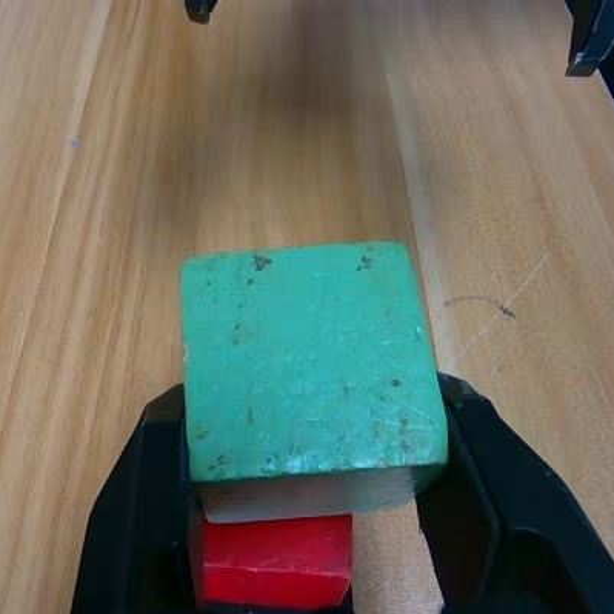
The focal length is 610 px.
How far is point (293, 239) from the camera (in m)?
0.224
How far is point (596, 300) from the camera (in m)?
0.200
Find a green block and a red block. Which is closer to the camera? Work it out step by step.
Green block: pixel (313, 362), depth ~ 9.6 cm
Red block: pixel (274, 559), depth ~ 12.6 cm
Depths: 9.6 < 12.6
Closer: green block
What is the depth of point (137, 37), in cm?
29.8
